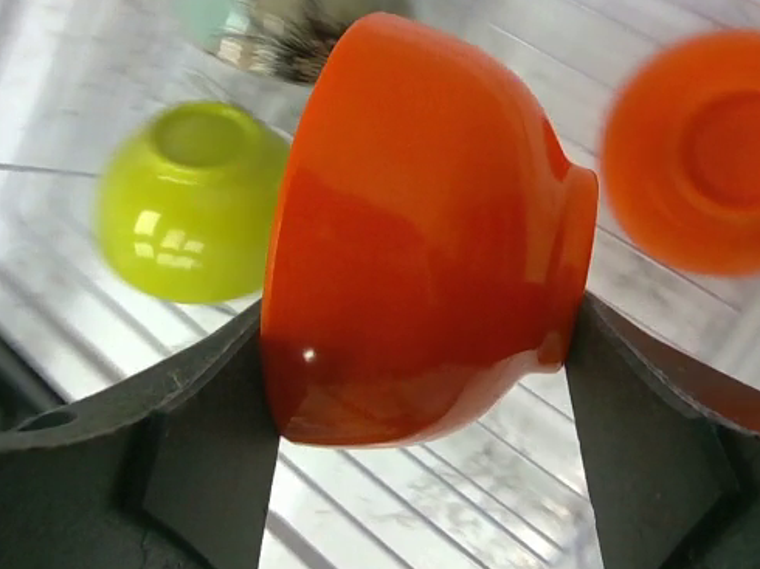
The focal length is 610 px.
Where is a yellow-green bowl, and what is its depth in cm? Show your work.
Location: (193, 186)
Opposite edges: (169, 299), (207, 103)
Span in pixels = √((207 − 169)² + (299 − 103)²) = 200 px
Actual span ≈ 9.7 cm
Distance = focal length × actual span / span in pixels = 610 × 9.7 / 200 = 29.6 cm
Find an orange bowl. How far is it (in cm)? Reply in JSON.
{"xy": [433, 237], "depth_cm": 11.1}
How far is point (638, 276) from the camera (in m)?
0.314
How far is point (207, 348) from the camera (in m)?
0.104
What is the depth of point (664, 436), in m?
0.083
